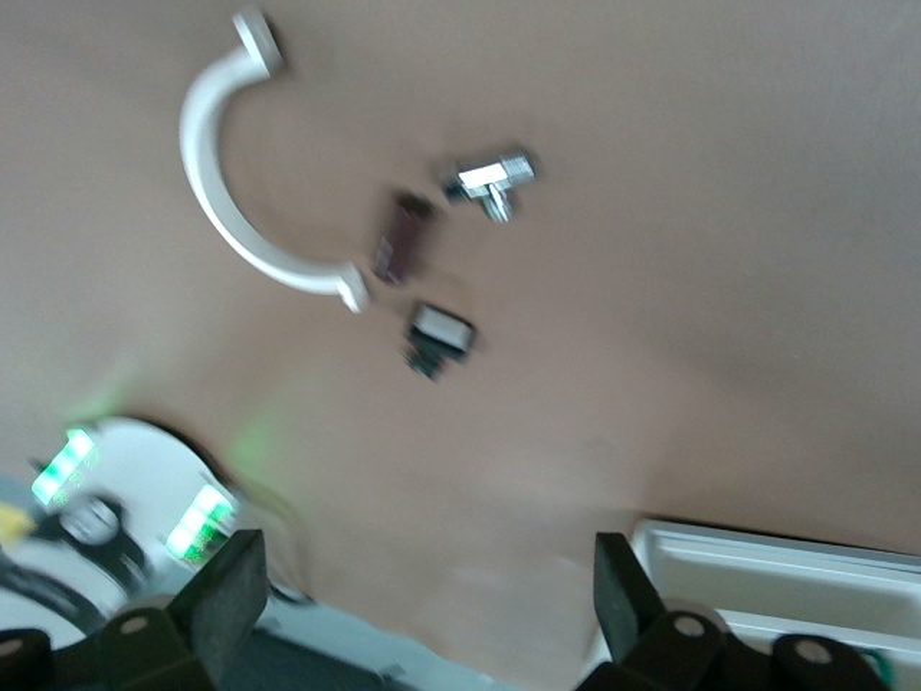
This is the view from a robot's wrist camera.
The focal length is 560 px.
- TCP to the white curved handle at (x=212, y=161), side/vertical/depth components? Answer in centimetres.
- 16.9 cm to the left / 17.6 cm up / 24.5 cm forward
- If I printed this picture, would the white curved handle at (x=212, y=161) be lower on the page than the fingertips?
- no
